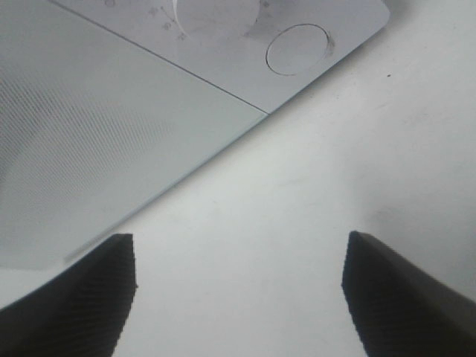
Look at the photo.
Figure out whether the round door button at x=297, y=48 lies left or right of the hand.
right
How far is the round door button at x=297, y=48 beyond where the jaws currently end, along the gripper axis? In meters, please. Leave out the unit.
0.121
